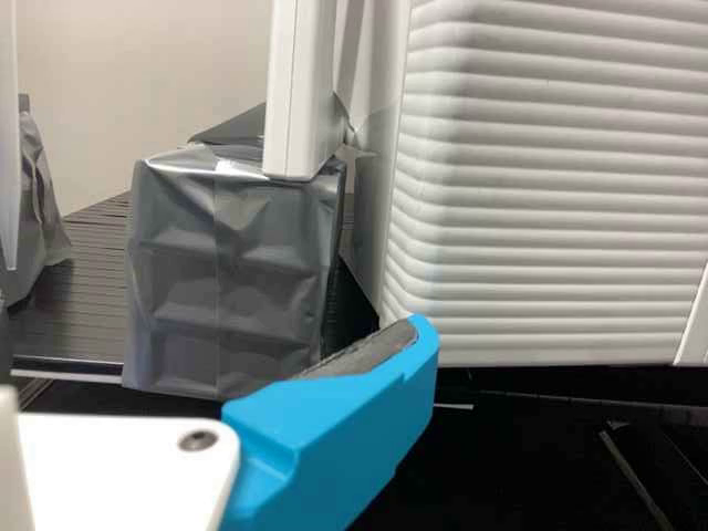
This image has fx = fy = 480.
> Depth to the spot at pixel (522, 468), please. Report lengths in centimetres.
27.4
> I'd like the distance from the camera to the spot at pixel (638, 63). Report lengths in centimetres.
16.7
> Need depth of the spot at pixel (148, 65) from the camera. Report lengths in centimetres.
66.4
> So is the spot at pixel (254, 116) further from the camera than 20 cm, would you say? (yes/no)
yes
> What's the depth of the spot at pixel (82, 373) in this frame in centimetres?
26.3
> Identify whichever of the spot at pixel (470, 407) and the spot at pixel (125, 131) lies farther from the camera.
spot at pixel (125, 131)
